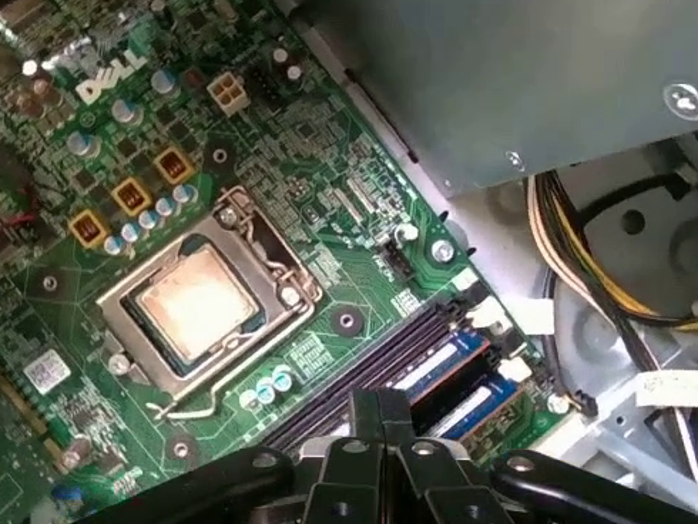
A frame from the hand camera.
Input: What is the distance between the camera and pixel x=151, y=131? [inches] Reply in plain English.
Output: Maybe 7.8 inches.
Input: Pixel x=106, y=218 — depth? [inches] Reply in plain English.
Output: I'd say 7.7 inches.
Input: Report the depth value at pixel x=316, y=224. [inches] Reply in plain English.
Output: Roughly 8.1 inches.
